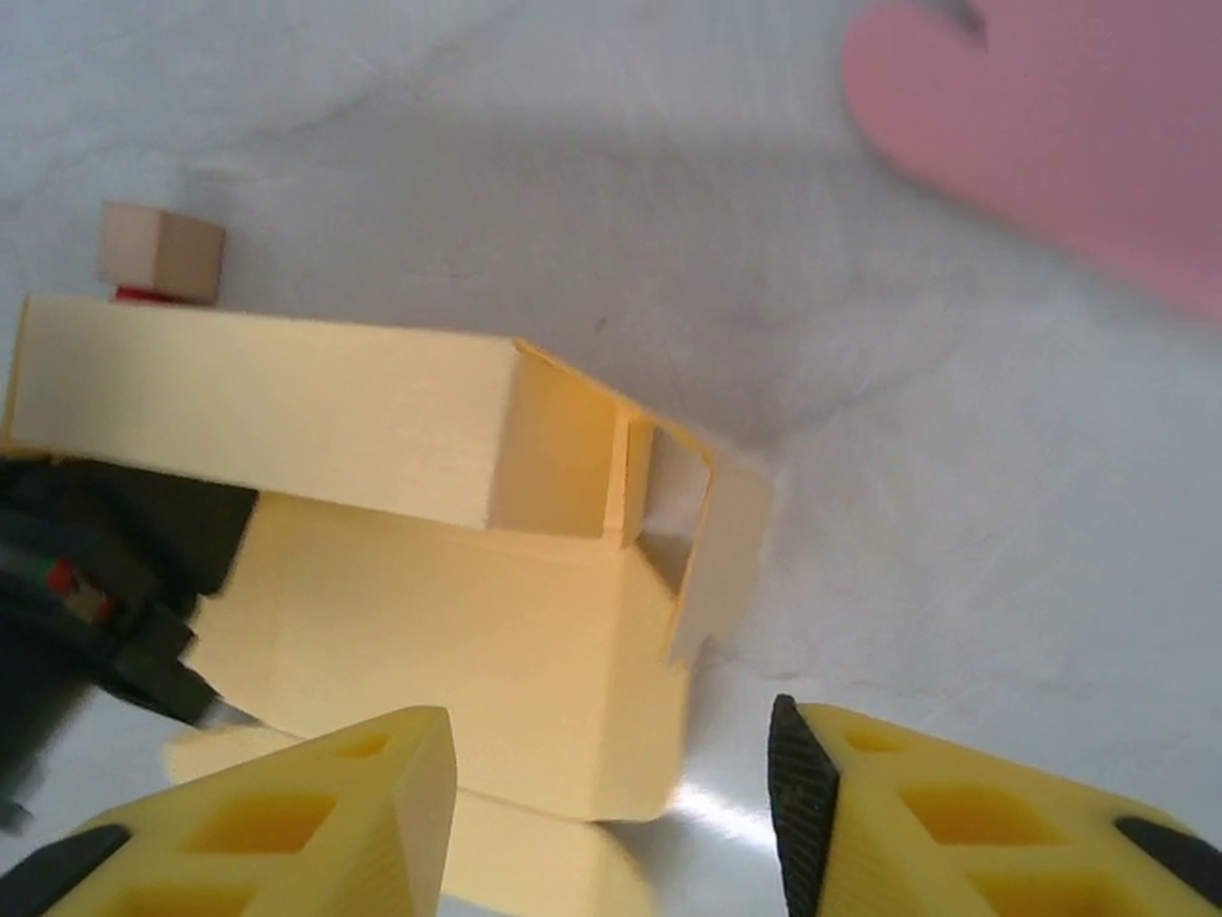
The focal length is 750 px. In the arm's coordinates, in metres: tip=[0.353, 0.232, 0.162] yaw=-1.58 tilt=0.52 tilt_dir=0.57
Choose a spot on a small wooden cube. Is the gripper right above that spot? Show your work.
Small wooden cube: pixel (163, 253)
Spot straight below the gripper: (749, 563)
Offset right in the picture ≈ -0.208 m
Offset up in the picture ≈ 0.108 m
Picture right, in the arm's axes = (cos(yaw), sin(yaw)) = (cos(-1.58), sin(-1.58)) = (-0.009, -1.000)
Picture up, in the arm's axes = (-sin(yaw), cos(yaw)) = (1.000, -0.009)
Move = offset right × picture right + offset up × picture up = -0.208 × (-0.009, -1.000) + 0.108 × (1.000, -0.009) = (0.110, 0.207) m
New position = tip + move = (0.353, 0.232) + (0.110, 0.207) = (0.463, 0.439) m
Distance to move = √(0.110² + 0.207²) = 0.234 m
Lined up (within 0.02 m)? 0.234 ≥ 0.02, so no
